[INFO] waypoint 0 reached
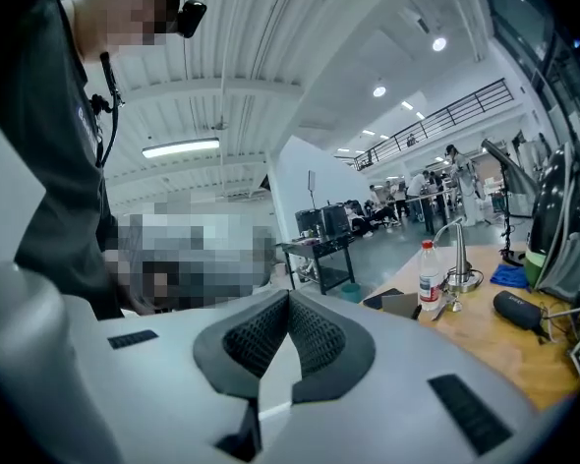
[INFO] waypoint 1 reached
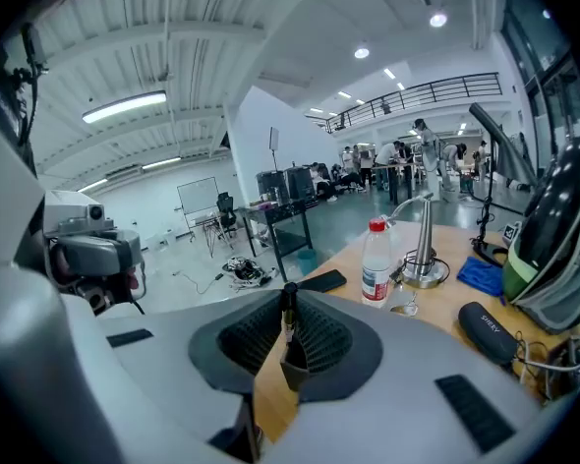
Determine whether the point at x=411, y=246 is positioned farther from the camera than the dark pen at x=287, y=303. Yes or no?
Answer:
Yes.
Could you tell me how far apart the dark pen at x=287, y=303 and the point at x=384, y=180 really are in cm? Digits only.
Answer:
445
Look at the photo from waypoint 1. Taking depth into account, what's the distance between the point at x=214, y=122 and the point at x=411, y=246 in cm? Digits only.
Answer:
428
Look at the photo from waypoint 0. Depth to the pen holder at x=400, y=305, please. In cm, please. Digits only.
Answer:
28
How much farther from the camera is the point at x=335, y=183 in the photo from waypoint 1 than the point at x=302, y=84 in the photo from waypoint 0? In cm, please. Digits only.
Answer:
274
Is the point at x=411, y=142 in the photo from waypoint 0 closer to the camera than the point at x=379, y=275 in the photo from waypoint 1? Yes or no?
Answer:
No.
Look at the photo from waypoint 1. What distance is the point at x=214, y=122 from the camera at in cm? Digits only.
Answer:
285
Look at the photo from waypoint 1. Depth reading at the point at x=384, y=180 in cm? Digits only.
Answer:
345
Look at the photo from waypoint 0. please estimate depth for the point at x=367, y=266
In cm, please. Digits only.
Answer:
217
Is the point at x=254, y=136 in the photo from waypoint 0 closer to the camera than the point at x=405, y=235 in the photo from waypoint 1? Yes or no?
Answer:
No.
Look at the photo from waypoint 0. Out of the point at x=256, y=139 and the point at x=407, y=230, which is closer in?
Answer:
point at x=256, y=139
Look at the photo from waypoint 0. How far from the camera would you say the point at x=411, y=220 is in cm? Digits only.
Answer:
353
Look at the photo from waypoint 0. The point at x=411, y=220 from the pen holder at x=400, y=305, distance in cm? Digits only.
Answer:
460
